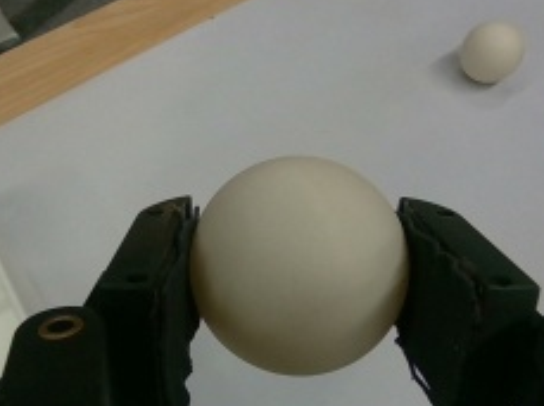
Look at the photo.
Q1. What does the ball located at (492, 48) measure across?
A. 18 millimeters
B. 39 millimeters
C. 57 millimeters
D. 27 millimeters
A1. B

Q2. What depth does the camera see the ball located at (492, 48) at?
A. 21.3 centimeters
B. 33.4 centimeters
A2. B

